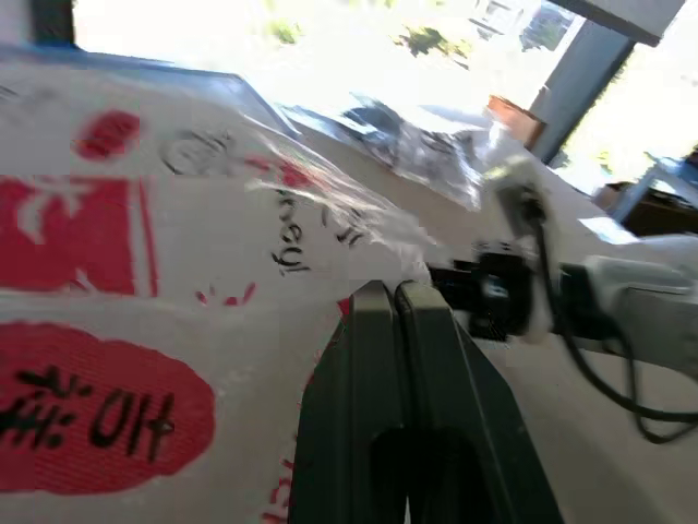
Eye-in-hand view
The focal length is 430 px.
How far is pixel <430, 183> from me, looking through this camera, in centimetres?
53.8 cm
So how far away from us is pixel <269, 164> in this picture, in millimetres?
135 mm
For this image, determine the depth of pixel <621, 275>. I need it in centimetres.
24.4 cm
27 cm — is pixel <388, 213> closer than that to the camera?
Yes
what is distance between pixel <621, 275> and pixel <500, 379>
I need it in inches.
8.8 in
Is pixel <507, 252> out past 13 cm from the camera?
Yes
